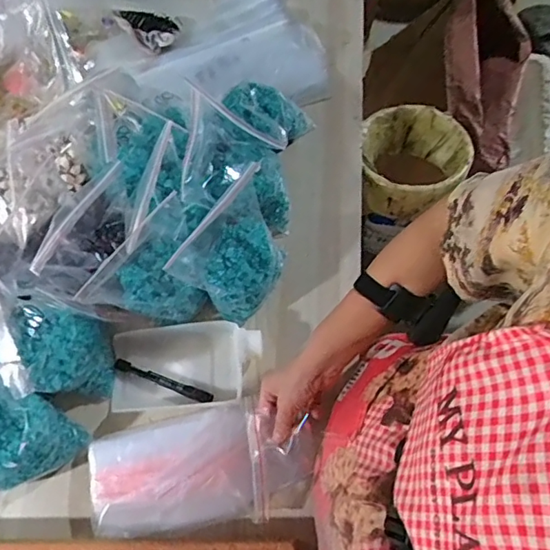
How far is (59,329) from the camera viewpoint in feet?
2.01

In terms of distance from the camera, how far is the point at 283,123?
0.71 m

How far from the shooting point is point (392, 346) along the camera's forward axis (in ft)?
1.87

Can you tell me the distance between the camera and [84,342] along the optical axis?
62.5 cm

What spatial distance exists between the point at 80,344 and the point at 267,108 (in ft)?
1.27

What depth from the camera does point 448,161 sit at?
0.86m

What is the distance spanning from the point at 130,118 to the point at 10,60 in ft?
0.94

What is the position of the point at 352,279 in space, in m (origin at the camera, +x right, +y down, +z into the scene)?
(0.102, 0.006, 0.673)

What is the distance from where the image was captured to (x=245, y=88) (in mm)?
686

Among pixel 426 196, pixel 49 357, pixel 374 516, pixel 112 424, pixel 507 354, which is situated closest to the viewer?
pixel 507 354

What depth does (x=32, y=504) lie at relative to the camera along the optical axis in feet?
2.04

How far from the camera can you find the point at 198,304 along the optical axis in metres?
0.65

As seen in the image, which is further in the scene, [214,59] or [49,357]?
[214,59]

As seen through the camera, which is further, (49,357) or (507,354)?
(49,357)

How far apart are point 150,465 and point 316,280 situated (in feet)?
1.03

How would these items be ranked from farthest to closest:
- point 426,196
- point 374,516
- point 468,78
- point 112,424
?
1. point 468,78
2. point 426,196
3. point 112,424
4. point 374,516

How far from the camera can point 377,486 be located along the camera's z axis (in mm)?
415

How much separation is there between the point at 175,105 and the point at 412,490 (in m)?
0.54

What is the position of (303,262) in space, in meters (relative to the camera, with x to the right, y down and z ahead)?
(0.040, -0.017, 0.714)

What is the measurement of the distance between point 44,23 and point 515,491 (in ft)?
2.59

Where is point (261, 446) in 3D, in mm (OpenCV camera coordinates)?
(-16, 199, 596)

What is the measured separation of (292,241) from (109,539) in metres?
0.42

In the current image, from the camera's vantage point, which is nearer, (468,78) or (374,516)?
(374,516)
